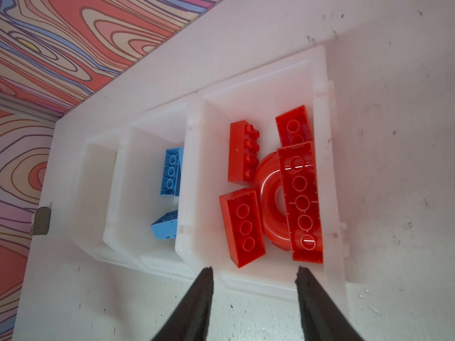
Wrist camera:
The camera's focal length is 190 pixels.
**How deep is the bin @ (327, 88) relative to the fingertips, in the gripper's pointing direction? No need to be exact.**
~8 centimeters

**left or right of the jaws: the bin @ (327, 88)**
right

